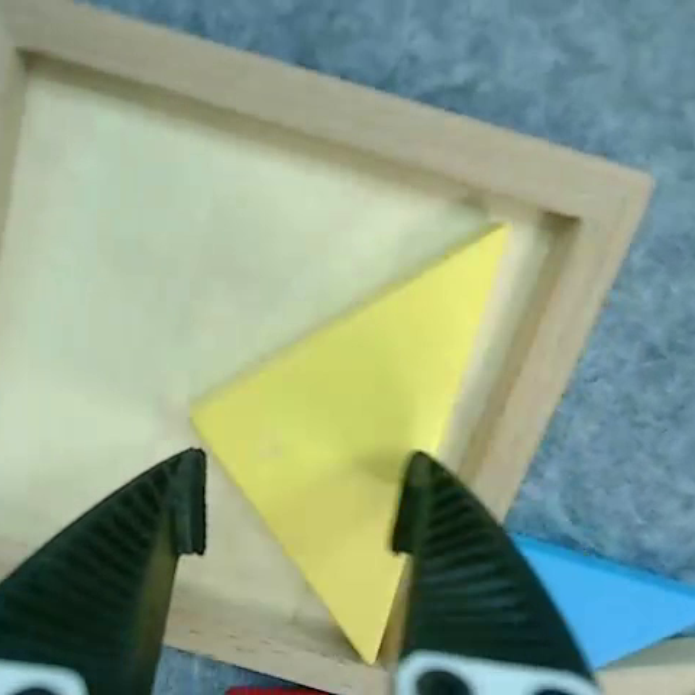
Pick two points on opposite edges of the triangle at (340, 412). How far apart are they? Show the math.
Real span ≈ 4.3 cm
Endpoints: (234, 379), (440, 444)
Apparent span = √((440 − 234)² + (444 − 379)²) = 216 px
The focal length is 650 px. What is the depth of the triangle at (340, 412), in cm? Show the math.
Depth = focal length × real span ÷ apparent span = 650 × 4.3 ÷ 216 = 12.9 cm
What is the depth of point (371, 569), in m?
0.139
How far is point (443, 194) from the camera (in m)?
0.120
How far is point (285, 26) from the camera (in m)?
0.119
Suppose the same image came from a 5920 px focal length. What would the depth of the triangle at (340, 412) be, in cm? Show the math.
Depth = focal length × real span ÷ apparent span = 5920 × 4.3 ÷ 216 = 117.9 cm
